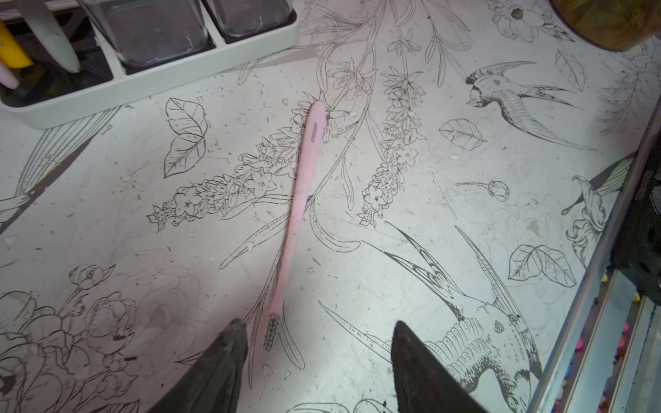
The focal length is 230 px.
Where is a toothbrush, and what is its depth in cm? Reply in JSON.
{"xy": [315, 124], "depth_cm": 19.7}
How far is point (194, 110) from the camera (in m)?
0.190
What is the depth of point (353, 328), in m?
0.163
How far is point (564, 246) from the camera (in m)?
0.209
